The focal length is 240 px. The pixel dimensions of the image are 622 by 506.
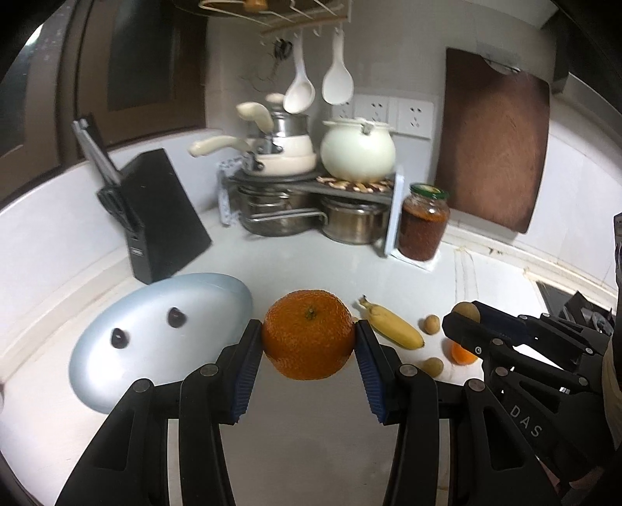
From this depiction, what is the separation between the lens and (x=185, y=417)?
1.97 inches

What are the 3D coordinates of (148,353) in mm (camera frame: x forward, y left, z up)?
(254, 215, -120)

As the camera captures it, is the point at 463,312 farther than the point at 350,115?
No

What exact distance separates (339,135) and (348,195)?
0.123 m

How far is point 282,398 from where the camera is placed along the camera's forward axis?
0.745 feet

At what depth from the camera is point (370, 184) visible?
0.448 metres

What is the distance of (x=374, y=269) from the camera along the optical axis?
436 mm

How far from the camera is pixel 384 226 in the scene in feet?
1.679

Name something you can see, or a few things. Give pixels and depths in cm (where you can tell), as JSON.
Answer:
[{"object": "pale blue oval plate", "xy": [155, 331], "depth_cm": 28.7}, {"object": "banana", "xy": [395, 327], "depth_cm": 28.7}, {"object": "pot rack", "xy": [350, 190], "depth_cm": 42.0}, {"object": "black knife block", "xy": [163, 214], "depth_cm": 34.7}, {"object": "glass jar", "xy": [423, 222]}, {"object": "wooden cutting board", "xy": [494, 136], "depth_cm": 34.0}]

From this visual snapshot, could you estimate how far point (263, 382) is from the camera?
244mm

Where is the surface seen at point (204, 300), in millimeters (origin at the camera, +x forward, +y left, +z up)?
(346, 161, -56)

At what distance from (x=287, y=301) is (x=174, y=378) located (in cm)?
22.4

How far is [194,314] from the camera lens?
0.321 meters

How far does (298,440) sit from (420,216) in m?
0.401

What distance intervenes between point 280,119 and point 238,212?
0.263 metres

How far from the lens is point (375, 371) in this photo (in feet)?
0.250

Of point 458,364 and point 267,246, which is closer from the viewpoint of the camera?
point 458,364
